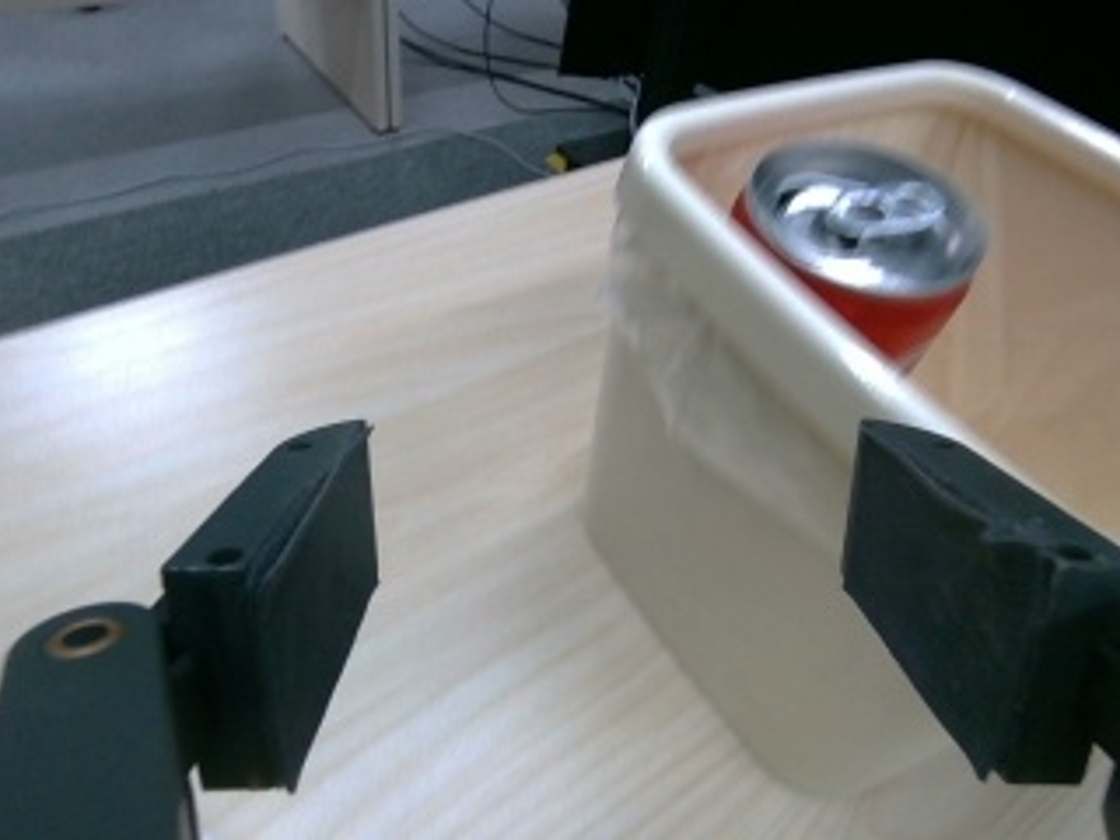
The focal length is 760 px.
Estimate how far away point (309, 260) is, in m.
0.375
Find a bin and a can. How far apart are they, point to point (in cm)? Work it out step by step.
Bin: at (1104, 372), depth ≈ 24.7 cm
Can: at (873, 229), depth ≈ 16.8 cm
Offset across the image ≈ 11.2 cm
Depth offset = 24.7 - 16.8 = 7.9 cm
Distance = sqrt(offset across the image^2 + depth offset^2) = sqrt(11.2^2 + 7.9^2) = 13.7 cm
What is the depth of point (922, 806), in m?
0.239
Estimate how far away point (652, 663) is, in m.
0.259
